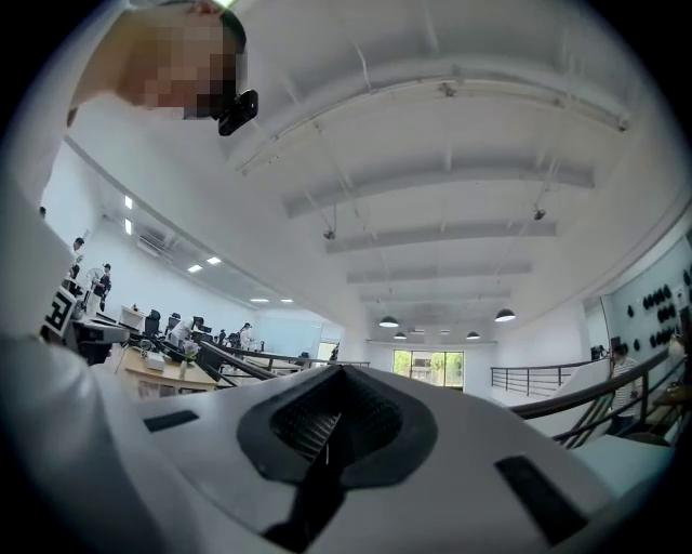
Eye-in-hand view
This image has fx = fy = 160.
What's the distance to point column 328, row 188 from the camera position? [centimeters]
251.0
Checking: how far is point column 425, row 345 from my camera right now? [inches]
231.1
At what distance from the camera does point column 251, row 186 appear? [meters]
2.256
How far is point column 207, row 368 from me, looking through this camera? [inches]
59.6
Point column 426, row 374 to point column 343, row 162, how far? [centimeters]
740.9
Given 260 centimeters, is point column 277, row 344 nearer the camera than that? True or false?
false
